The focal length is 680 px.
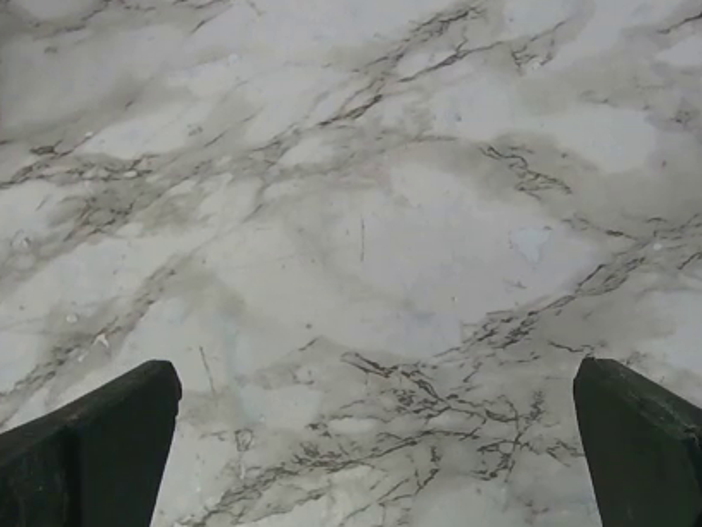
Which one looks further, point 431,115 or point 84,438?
point 431,115

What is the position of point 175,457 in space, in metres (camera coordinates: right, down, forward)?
(-0.070, 0.078, 0.273)

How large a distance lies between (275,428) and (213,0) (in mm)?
218

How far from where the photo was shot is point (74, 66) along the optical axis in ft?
1.186

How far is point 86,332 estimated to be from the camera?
0.998 feet

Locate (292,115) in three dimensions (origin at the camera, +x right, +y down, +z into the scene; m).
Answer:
(-0.026, -0.067, 0.314)

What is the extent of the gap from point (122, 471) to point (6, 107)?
0.991ft

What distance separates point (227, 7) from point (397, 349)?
19.8 cm

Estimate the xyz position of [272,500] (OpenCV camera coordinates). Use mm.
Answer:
(-30, 90, 256)

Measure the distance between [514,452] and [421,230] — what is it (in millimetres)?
95

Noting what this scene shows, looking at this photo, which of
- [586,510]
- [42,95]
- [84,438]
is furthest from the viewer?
[42,95]

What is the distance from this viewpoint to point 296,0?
1.105 feet

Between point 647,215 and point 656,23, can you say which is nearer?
point 647,215

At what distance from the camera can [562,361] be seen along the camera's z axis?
244 millimetres

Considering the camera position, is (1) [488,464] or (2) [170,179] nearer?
(1) [488,464]

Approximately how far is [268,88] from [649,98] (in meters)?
0.170

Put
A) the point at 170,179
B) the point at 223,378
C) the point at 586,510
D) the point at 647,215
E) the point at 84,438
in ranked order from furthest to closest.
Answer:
the point at 170,179
the point at 223,378
the point at 647,215
the point at 586,510
the point at 84,438

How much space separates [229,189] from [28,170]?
111mm

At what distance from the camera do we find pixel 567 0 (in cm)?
29.6

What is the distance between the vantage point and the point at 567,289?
0.828 ft

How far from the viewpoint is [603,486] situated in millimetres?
128

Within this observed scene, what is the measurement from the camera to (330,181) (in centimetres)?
29.7

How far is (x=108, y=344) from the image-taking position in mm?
299
